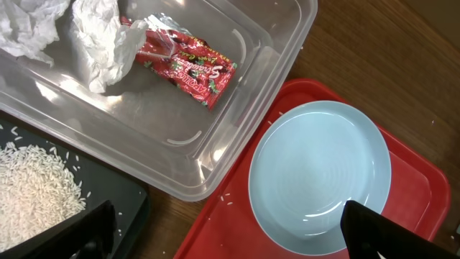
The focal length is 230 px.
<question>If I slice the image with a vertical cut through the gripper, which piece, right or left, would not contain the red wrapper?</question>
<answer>right</answer>
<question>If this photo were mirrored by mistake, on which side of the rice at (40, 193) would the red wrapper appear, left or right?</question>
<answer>left</answer>
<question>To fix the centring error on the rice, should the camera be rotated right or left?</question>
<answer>left</answer>
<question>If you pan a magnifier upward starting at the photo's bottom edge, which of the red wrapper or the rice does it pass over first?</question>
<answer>the rice</answer>
